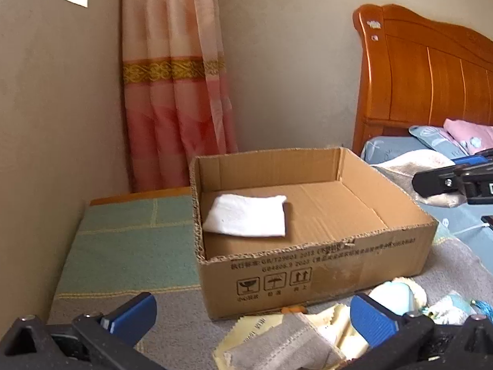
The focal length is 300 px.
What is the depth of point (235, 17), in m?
1.015
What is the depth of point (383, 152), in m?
1.098
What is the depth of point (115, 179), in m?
0.683
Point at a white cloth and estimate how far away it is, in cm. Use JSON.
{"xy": [233, 214], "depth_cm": 39.6}
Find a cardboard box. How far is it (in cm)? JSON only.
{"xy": [372, 247], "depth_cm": 27.3}
